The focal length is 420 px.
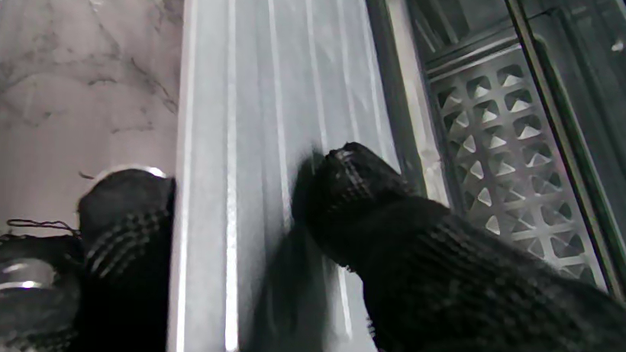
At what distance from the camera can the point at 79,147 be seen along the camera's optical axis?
15.1cm

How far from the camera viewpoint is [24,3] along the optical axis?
147 mm

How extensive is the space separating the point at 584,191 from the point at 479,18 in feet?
0.447

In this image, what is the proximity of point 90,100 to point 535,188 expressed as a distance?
0.938 feet

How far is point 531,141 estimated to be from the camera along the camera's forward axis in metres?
0.314

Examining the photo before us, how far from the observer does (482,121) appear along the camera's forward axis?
0.338m

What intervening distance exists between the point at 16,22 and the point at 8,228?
79 mm

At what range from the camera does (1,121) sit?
127mm

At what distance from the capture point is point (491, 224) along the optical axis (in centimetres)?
32.3

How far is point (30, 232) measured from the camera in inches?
4.95

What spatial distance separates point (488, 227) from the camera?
32.2cm

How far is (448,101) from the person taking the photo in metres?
0.354

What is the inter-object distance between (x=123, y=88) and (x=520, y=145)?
26.8 centimetres

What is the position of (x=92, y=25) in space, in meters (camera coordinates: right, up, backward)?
(-0.098, 0.067, -0.174)

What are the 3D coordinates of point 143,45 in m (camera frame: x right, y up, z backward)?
(-0.085, 0.065, -0.200)

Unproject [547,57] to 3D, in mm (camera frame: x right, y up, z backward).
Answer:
(145, 74, -291)

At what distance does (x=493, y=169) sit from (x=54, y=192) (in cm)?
29.4

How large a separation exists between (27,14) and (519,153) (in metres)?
0.309

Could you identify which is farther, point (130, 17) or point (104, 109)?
point (130, 17)
